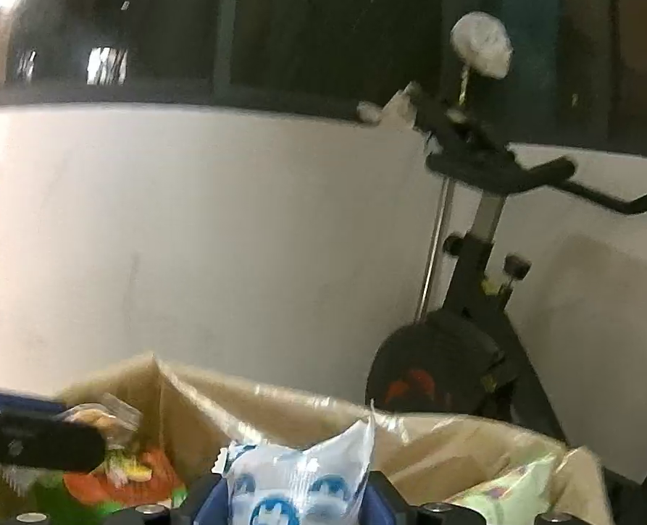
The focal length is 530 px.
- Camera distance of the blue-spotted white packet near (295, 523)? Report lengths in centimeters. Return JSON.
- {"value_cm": 12}
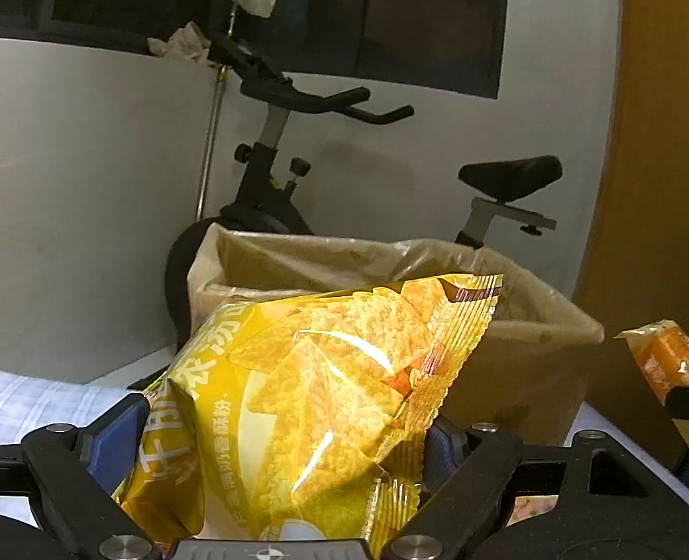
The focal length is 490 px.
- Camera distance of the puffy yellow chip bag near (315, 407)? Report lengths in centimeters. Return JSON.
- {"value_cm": 12}
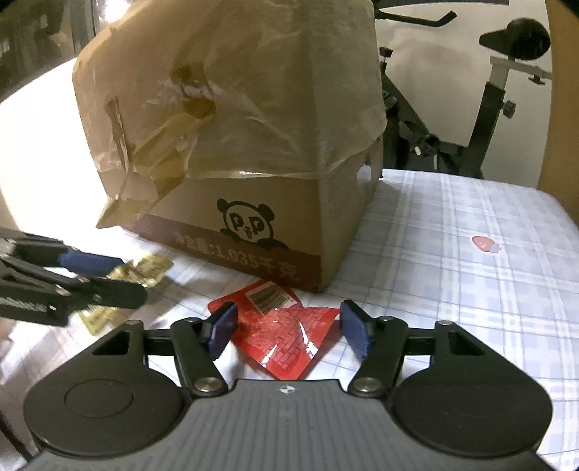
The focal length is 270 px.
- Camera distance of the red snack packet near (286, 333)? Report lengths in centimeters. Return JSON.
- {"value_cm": 15}
